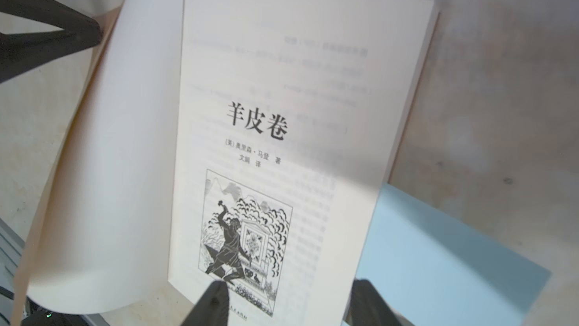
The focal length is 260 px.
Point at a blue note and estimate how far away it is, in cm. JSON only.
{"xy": [447, 271], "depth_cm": 12.0}
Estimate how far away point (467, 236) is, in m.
0.119
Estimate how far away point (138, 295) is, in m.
0.194
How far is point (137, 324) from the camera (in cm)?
27.6
